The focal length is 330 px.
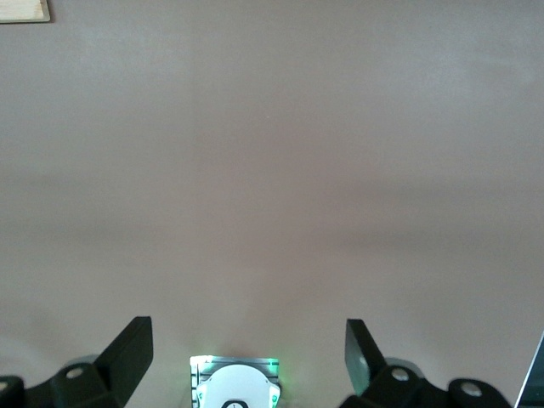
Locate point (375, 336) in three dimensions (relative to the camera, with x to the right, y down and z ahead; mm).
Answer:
(222, 288, 720)

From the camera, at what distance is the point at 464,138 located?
58.4cm

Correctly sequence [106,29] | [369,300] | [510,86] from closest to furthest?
[106,29]
[510,86]
[369,300]

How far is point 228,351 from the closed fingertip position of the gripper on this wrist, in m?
0.630

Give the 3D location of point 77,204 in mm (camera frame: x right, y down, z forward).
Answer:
(-369, -2, 614)

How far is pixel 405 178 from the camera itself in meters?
0.606

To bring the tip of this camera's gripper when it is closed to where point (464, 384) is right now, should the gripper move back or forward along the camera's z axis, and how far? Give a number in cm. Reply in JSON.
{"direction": "back", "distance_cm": 6.7}

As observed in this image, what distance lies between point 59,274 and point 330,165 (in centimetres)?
58.1

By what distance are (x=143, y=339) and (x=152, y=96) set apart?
1.650ft

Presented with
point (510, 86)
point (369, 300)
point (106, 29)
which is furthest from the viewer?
point (369, 300)

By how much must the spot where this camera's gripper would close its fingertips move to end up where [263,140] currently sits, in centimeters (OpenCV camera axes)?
(-0.7, -17.4, 41.7)

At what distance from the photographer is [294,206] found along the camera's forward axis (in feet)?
2.035

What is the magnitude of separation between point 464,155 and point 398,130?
5.33 inches

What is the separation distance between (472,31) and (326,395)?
798 millimetres

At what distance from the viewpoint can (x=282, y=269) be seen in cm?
66.3

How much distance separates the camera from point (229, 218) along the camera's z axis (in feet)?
2.057

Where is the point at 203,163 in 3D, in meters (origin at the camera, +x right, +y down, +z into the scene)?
(-0.127, -0.075, 0.592)

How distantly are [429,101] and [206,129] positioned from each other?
388 millimetres

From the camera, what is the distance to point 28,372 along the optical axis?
73.9cm

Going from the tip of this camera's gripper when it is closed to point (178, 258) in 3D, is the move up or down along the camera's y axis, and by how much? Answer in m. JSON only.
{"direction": "down", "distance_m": 0.046}

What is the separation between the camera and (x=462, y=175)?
606mm

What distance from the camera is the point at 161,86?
549 millimetres

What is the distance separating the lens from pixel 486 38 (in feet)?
1.747

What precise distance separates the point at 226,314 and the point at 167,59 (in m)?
0.503

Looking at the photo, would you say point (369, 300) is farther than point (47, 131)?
Yes

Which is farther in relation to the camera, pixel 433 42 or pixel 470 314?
pixel 470 314

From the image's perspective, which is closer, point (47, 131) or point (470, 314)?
point (47, 131)
